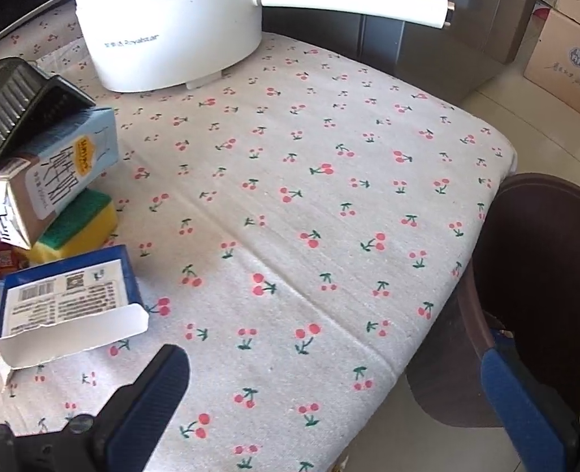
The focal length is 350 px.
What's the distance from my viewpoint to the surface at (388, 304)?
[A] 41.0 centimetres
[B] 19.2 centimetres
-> [B] 19.2 centimetres
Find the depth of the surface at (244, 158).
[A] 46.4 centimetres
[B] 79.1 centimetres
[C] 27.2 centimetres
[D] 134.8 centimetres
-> [C] 27.2 centimetres
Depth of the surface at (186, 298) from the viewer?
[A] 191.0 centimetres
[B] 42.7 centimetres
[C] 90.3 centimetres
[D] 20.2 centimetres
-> [D] 20.2 centimetres
